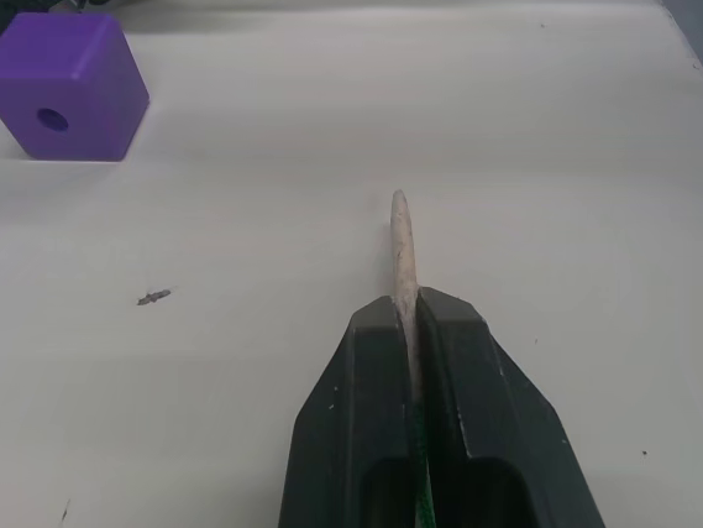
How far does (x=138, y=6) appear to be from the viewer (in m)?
0.195

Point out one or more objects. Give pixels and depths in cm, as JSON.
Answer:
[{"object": "purple block", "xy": [61, 84], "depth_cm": 12.2}]

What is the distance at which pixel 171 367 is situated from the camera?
0.346 feet

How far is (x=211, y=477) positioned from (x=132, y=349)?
0.035m

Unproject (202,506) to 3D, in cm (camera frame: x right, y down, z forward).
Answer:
(-2.7, 4.4, 8.9)

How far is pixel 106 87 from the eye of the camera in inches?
5.17

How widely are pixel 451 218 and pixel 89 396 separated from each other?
0.307 ft

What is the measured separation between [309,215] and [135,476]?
0.233 feet

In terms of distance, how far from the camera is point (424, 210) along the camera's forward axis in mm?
129

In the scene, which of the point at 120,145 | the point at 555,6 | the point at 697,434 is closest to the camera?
the point at 697,434

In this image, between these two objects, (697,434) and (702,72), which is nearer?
(697,434)

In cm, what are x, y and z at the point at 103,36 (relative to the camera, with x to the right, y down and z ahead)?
(-6.6, -6.0, 13.0)

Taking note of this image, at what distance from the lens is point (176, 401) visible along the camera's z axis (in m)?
0.101

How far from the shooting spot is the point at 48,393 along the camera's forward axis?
0.337 feet

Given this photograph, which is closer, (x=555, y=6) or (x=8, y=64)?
(x=8, y=64)

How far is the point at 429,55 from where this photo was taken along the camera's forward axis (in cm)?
17.2

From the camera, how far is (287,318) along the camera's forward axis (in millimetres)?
112

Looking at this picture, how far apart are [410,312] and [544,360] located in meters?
0.032
